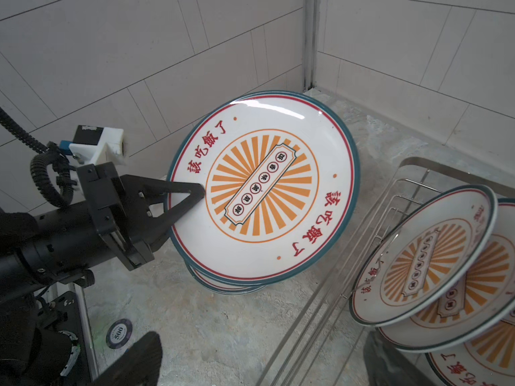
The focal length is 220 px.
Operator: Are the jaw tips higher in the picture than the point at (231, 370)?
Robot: Yes.
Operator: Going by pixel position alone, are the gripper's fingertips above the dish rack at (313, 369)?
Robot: Yes.
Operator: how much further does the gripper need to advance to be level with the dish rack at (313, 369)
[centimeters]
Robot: It's 11.5 centimeters.
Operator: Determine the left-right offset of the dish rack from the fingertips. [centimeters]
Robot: Looks like 7.7 centimeters right.
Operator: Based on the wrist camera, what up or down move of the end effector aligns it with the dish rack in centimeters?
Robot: Nudge it 20.7 centimeters down.
